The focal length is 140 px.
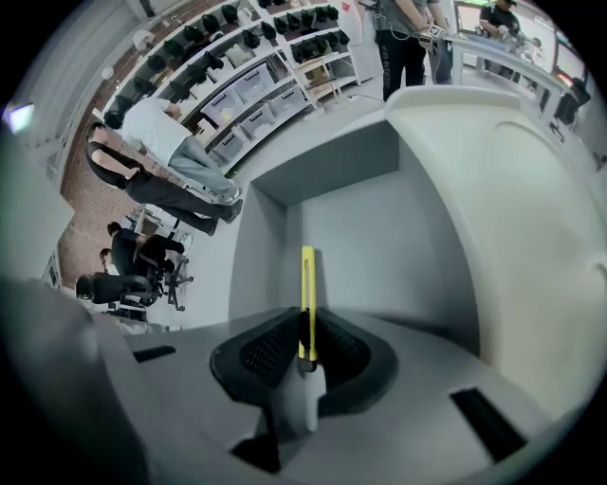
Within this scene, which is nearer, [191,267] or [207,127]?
[207,127]

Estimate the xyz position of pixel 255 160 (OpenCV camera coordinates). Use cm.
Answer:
(-70.1, -107.3, 170.0)

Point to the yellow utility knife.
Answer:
(308, 277)

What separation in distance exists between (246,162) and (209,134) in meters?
0.646

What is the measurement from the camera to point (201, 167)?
1100 mm

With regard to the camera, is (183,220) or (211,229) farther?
(211,229)

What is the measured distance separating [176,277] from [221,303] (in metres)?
0.972

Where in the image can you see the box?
[379, 222]

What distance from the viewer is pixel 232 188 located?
57.47 inches

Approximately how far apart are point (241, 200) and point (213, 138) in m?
0.904

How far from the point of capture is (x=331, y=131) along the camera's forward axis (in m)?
1.342

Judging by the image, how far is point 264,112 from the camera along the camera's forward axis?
136.6cm

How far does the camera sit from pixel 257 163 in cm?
164.8

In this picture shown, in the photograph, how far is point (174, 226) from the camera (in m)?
1.630

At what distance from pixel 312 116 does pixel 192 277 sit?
252.4cm

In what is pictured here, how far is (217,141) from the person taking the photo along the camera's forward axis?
4.617 feet

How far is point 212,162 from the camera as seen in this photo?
4.027 ft

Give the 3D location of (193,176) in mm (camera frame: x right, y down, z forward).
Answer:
(-1116, -623, 1098)

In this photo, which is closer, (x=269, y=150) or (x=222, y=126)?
(x=222, y=126)
